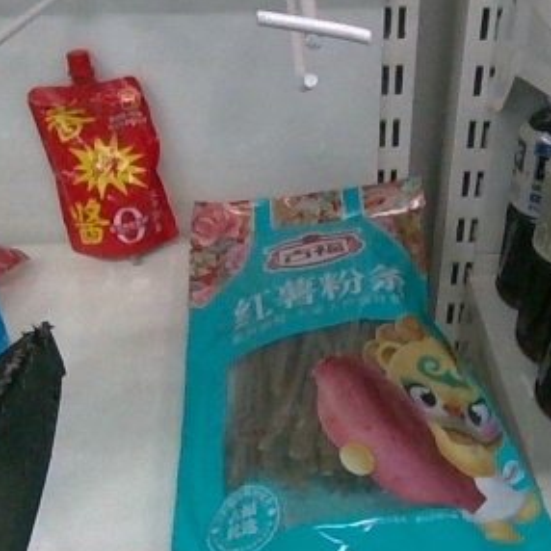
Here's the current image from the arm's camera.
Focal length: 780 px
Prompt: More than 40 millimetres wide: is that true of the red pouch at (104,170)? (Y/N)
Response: Y.

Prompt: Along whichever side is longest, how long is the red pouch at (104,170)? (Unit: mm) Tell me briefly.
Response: About 180 millimetres.

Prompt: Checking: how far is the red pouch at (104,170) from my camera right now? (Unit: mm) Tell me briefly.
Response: Approximately 638 millimetres.

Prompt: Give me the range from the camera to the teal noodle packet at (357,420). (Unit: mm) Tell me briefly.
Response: 441 millimetres or so.

